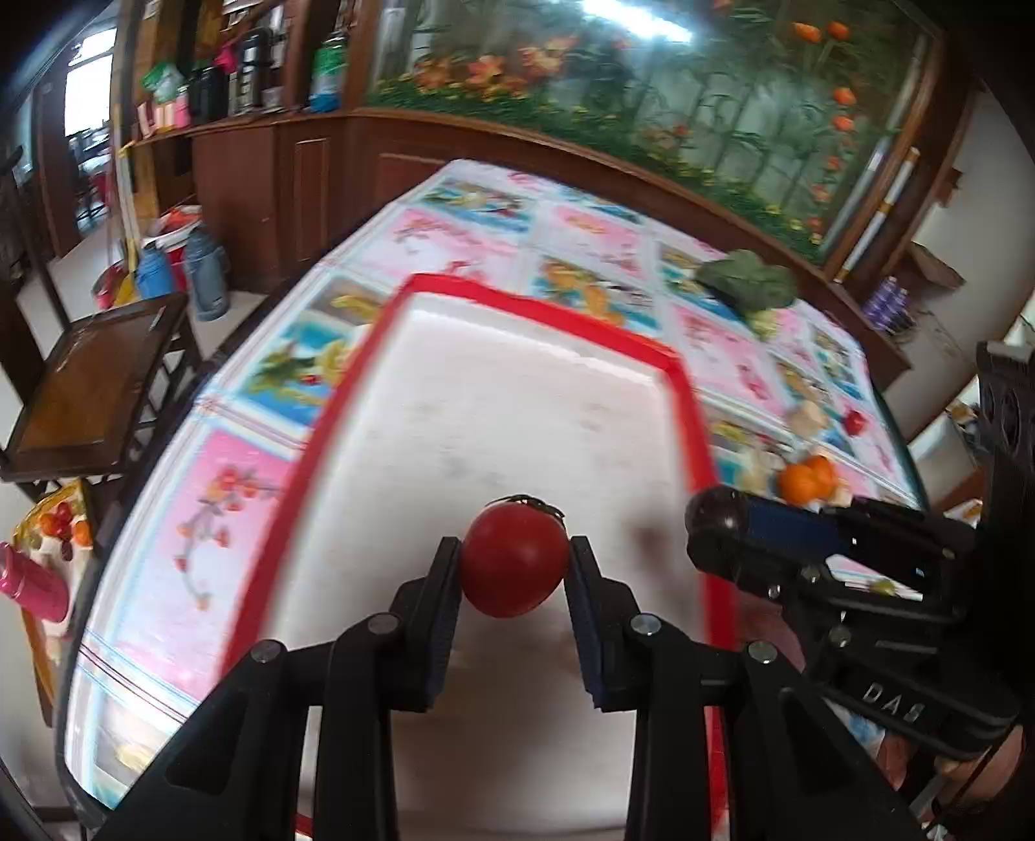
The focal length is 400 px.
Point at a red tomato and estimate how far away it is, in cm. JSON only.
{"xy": [515, 544], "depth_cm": 10.4}
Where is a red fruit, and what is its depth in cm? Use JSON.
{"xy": [853, 422], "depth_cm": 33.8}
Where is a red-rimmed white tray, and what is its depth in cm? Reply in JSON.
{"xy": [472, 395], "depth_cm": 22.4}
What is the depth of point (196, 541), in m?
0.13
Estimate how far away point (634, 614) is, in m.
0.08
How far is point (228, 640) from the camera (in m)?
0.10
